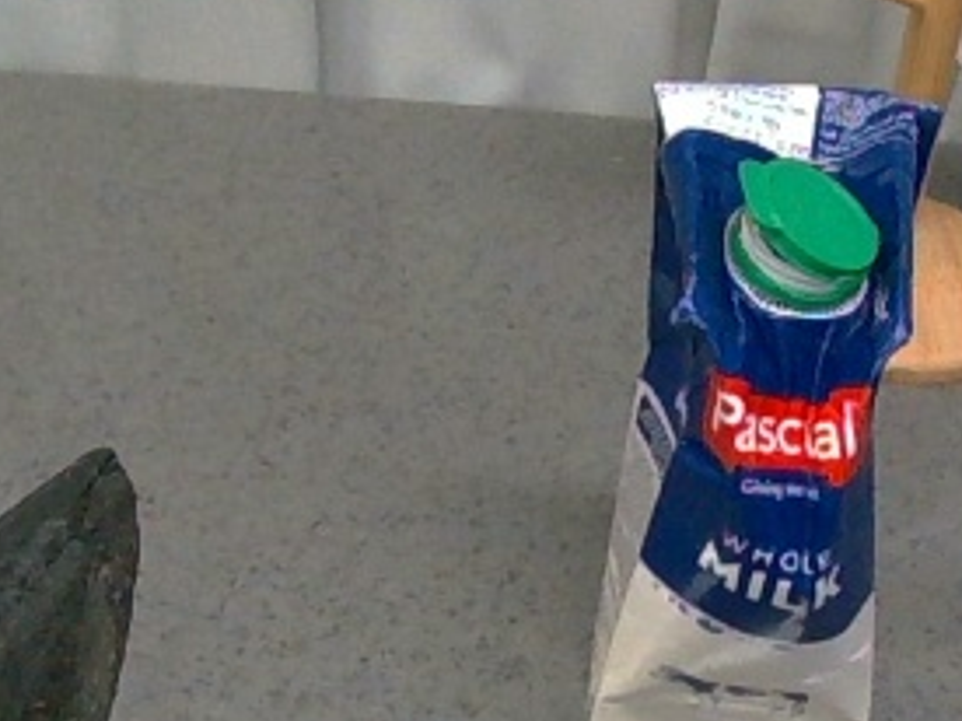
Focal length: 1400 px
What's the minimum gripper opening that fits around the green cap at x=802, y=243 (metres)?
0.030 m wide.

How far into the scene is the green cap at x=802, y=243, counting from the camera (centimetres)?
28.4 cm.

